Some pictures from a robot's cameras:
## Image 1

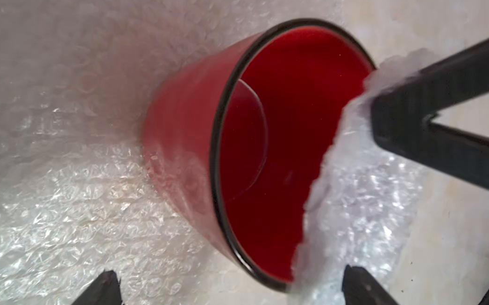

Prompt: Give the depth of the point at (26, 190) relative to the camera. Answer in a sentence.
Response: It's about 5.2 inches away.

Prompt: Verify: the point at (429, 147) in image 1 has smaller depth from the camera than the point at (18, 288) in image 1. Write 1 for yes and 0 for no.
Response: 1

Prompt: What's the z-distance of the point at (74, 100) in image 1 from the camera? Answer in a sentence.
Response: That's 5.4 inches.

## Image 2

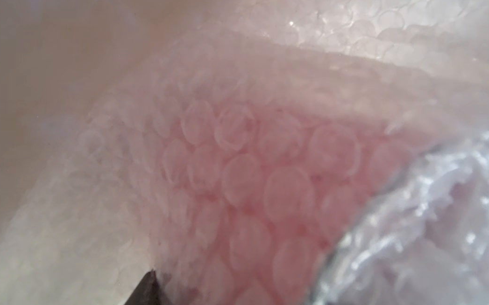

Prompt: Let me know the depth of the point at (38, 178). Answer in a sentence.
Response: It's 4.0 inches away.

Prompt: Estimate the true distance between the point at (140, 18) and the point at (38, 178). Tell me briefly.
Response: 2.4 inches or so.

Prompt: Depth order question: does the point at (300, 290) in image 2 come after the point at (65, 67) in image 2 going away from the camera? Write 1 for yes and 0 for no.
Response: 0

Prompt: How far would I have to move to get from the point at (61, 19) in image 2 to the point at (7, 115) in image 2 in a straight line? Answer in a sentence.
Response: My estimate is 1.3 inches.

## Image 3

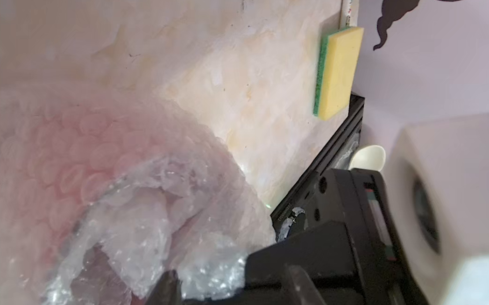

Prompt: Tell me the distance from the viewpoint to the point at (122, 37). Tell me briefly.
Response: 7.3 inches.

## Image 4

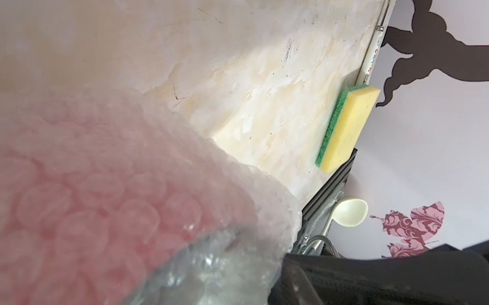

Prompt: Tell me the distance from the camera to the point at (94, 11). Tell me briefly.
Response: Roughly 4.5 inches.

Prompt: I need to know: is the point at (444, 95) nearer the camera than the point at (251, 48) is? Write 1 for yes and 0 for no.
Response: 0

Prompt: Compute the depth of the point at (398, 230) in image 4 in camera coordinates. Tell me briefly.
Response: 26.9 inches, roughly.

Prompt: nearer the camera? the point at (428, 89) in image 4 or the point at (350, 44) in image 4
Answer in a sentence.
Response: That's the point at (350, 44) in image 4.

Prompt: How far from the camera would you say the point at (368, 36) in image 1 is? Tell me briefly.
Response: About 10.2 inches from the camera.

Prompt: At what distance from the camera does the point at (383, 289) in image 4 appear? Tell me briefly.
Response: Approximately 4.7 inches.

